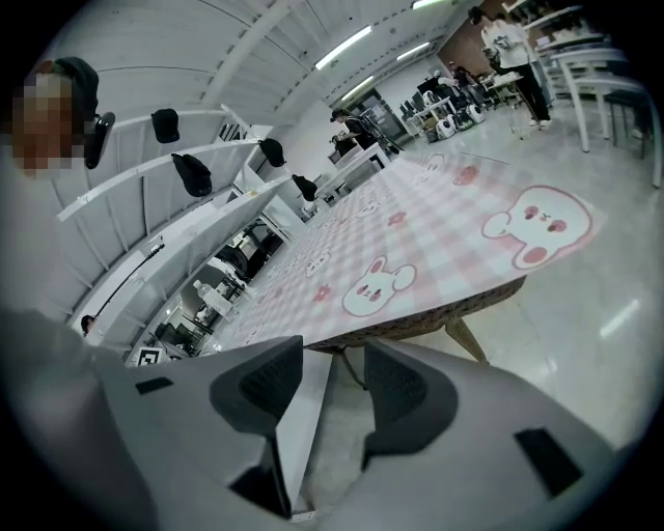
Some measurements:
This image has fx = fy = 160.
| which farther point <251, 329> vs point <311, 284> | point <251, 329> |
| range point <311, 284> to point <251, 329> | 209 millimetres |
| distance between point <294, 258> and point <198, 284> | 409 millimetres |
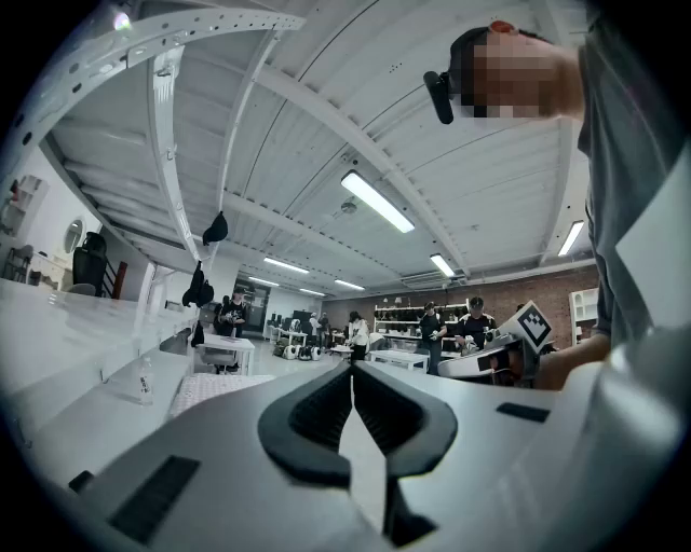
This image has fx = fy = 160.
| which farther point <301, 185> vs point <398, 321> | point <398, 321> |
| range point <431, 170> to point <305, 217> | 1996 millimetres |
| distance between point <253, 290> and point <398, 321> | 4608 millimetres |
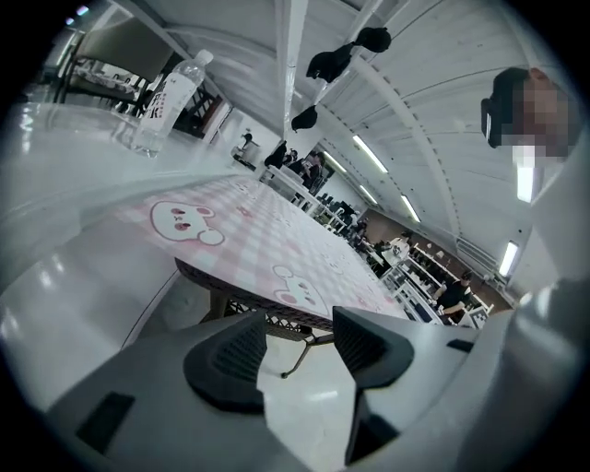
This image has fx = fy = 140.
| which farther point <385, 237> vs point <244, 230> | point <385, 237> |
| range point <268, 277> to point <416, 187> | 4201 millimetres |
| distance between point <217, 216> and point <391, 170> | 4305 millimetres |
